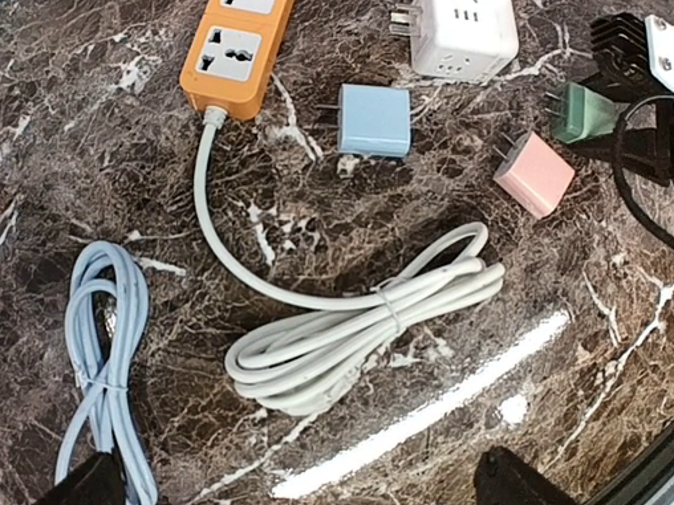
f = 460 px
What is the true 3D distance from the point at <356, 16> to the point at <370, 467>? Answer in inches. 12.3
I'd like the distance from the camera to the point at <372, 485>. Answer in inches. 11.1
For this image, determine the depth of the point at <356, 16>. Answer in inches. 11.6
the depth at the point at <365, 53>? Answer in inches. 11.6
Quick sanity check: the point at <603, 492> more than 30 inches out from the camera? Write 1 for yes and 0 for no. 0
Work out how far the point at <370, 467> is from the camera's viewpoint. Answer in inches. 11.1
